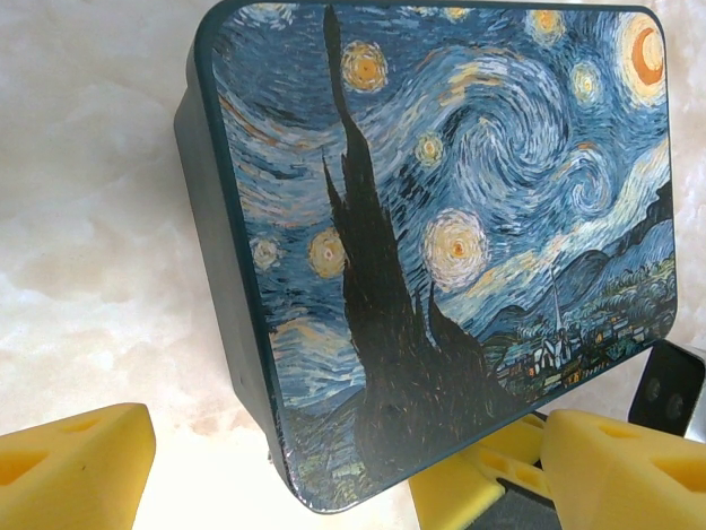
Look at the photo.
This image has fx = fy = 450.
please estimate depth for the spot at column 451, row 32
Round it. Roughly 0.12 m.
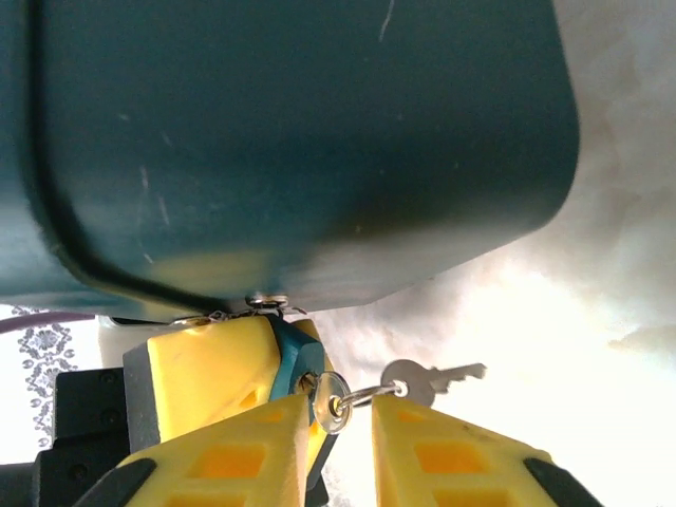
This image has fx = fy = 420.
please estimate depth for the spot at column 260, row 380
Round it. Roughly 0.11 m.
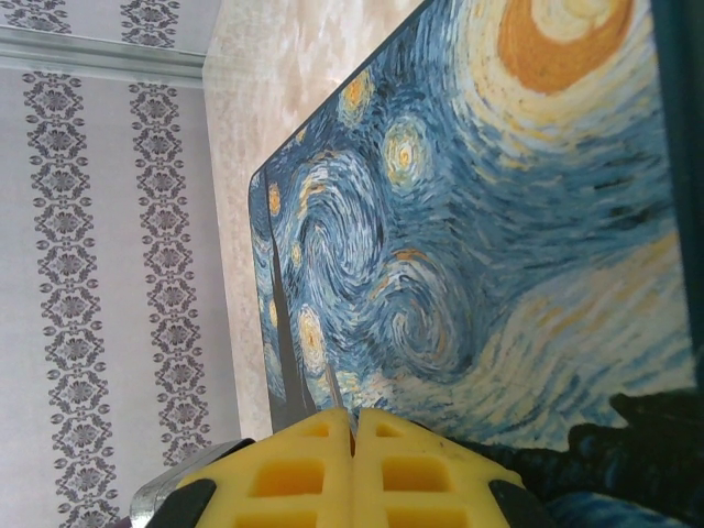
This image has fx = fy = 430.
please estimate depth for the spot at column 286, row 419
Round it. Roughly 0.17 m.
